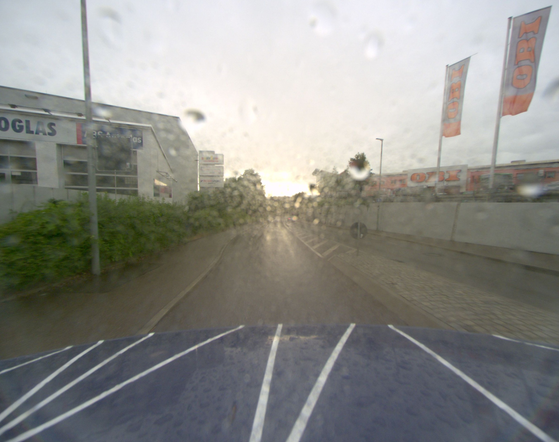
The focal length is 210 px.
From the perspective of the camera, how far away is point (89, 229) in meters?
5.00

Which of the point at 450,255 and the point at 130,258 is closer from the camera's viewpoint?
the point at 130,258

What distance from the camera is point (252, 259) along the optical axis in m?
8.57

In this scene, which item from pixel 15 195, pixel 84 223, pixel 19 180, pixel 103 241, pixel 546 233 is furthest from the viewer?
pixel 19 180

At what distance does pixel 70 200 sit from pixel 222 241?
26.7 feet

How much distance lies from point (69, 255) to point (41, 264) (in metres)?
0.69

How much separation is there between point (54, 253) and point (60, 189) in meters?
8.77

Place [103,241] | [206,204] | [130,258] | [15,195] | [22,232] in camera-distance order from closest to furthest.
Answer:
[22,232] < [15,195] < [103,241] < [130,258] < [206,204]

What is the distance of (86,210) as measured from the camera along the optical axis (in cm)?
581

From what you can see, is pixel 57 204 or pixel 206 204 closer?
pixel 57 204

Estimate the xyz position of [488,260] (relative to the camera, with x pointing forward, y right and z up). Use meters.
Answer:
(7.74, 7.57, -1.41)

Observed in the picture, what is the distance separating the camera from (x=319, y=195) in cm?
5415

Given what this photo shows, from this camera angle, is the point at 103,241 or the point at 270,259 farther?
the point at 270,259

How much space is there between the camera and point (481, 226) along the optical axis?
34.1 feet

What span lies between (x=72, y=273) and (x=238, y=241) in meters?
9.69

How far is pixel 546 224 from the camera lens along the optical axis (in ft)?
26.4

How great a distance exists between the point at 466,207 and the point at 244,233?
15131mm

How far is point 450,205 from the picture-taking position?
1223 cm

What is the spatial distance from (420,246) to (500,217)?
341cm

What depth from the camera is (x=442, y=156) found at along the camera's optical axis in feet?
44.7

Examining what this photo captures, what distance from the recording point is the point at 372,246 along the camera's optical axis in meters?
11.4

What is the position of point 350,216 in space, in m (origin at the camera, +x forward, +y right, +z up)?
(25.96, 8.57, 0.58)

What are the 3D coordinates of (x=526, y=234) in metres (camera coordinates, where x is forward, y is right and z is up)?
(8.61, 9.97, -0.55)
